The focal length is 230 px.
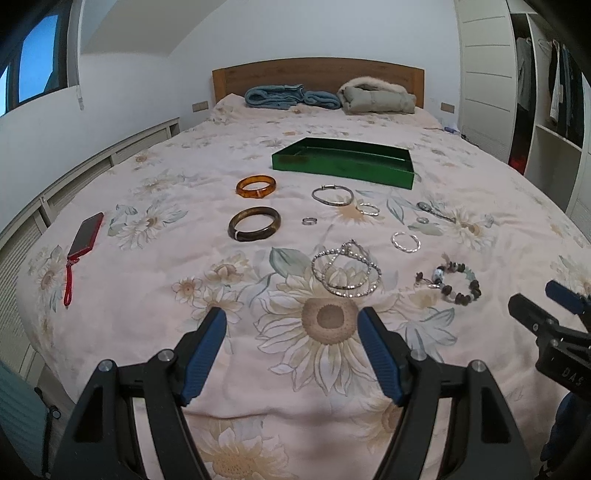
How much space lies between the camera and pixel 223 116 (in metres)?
1.35

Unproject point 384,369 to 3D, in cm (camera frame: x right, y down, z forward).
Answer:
(3.6, 4.8, 7.5)

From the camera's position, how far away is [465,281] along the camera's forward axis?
0.685 ft

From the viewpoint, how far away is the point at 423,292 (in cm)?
20.3

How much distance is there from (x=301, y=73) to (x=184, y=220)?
1.82 meters

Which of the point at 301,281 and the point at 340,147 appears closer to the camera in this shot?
the point at 301,281

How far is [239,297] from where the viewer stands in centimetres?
22.5

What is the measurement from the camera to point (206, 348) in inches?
3.25

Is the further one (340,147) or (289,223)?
(340,147)

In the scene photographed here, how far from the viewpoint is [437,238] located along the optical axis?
0.886 feet

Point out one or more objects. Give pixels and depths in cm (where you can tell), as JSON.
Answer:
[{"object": "red phone", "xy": [85, 237]}, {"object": "silver bangle", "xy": [332, 194]}, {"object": "open wardrobe", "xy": [546, 95]}, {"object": "green tray", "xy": [342, 167], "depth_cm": 42.1}, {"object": "grey coat", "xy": [376, 98], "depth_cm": 118.7}, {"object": "amber bangle", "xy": [256, 185]}]

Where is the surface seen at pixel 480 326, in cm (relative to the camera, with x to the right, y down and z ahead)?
(19.5, 8.1, 16.5)

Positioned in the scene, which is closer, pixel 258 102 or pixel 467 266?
pixel 467 266

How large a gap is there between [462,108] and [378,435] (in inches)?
101.33

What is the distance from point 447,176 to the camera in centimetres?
44.4

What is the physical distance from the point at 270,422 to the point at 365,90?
67.93 inches

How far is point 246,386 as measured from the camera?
0.16 meters

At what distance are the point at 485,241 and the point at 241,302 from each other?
13.94 inches
